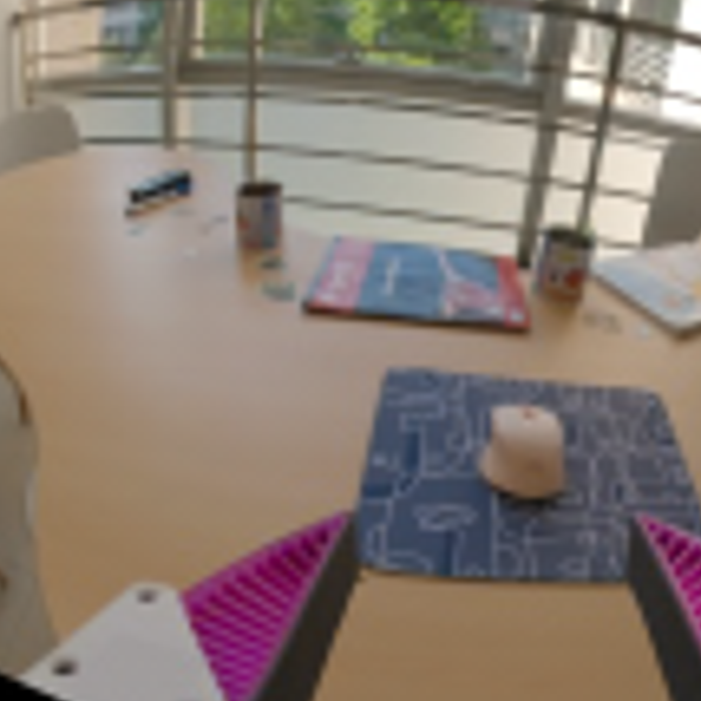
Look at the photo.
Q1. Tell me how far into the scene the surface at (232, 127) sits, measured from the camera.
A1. about 221.5 centimetres

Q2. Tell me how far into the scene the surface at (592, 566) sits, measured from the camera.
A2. about 39.7 centimetres

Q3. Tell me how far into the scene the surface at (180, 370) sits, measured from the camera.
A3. about 60.8 centimetres

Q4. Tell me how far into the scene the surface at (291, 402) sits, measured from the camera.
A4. about 57.0 centimetres

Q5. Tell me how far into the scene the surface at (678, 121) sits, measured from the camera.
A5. about 176.4 centimetres

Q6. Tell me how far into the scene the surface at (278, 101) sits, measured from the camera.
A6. about 208.2 centimetres

